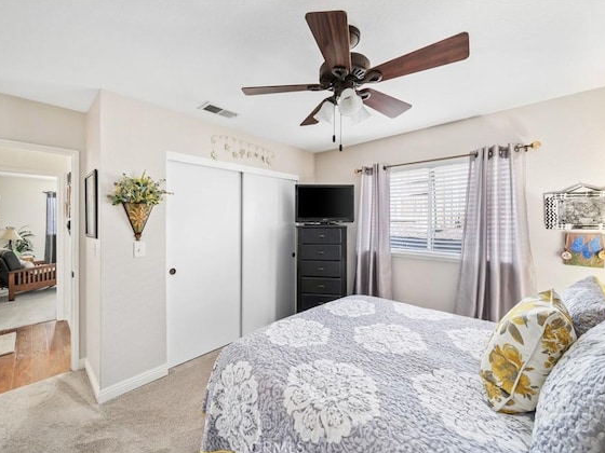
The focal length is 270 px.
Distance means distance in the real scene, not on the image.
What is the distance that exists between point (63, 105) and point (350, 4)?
8.14ft

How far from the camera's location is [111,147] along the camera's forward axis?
2.07 meters

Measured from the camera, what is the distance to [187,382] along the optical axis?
2.32 m

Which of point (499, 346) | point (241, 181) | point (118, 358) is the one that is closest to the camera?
point (499, 346)

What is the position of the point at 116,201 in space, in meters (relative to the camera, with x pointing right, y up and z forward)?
(-1.45, 0.19, 2.04)

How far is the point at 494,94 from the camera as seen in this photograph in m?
2.25

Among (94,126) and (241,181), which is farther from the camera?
(241,181)

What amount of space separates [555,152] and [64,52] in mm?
3615

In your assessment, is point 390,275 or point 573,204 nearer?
point 573,204

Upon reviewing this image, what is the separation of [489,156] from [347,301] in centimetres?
185

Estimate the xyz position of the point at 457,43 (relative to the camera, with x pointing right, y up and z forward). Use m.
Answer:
(0.63, 0.75, 1.16)

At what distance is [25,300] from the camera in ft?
14.0

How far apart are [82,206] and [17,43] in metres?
1.34

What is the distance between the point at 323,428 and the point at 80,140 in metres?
2.96

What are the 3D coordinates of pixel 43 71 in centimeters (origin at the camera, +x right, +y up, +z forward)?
(-176, 105, 175)

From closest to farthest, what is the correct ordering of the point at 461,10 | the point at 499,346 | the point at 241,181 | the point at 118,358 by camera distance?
the point at 499,346, the point at 461,10, the point at 118,358, the point at 241,181

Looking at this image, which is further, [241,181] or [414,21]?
[241,181]

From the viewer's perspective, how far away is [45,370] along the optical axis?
7.82ft

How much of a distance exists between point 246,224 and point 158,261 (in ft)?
3.61

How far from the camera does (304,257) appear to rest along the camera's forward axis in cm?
324

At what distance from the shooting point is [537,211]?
2420 mm

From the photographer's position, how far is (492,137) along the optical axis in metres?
2.63

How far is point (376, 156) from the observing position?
341cm
